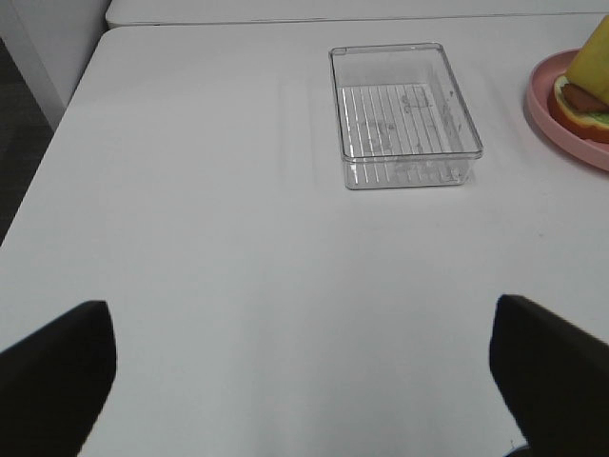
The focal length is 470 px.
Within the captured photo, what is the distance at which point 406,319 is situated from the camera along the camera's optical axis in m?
0.385

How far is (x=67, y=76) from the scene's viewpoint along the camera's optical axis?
585mm

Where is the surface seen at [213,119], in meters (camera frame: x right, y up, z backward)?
(-0.105, 0.104, -0.554)

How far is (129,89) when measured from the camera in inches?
23.41

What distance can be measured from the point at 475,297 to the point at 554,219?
125 mm

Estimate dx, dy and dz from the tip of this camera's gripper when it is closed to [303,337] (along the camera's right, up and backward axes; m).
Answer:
(0.000, -0.072, -0.256)

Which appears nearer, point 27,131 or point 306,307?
point 306,307

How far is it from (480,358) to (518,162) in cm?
23.2

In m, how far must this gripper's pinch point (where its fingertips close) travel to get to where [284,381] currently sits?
0.255

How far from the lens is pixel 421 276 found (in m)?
0.412

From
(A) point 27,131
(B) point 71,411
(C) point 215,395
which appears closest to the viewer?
(B) point 71,411

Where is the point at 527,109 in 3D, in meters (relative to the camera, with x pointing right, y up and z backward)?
(0.264, 0.114, -0.555)

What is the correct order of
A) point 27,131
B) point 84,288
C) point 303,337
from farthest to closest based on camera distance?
point 27,131
point 84,288
point 303,337

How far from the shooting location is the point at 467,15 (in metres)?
0.692

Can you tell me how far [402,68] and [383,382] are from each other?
382 mm

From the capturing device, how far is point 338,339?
375mm

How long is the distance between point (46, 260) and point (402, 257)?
32.2 cm

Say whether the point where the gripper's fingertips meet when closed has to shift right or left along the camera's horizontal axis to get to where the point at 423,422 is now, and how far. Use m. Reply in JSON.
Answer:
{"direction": "right", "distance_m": 0.086}

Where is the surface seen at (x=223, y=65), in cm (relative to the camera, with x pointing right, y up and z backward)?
(-10.5, 18.9, -62.5)

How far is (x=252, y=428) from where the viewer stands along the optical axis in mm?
334

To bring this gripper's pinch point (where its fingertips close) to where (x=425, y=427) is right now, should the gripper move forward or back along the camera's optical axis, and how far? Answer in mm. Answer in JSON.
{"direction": "forward", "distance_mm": 212}

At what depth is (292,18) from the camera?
694mm

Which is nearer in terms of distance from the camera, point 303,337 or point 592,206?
point 303,337

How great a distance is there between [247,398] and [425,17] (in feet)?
1.918

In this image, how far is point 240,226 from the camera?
0.451 m

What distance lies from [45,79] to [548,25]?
2.186 ft

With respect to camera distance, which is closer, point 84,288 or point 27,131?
point 84,288
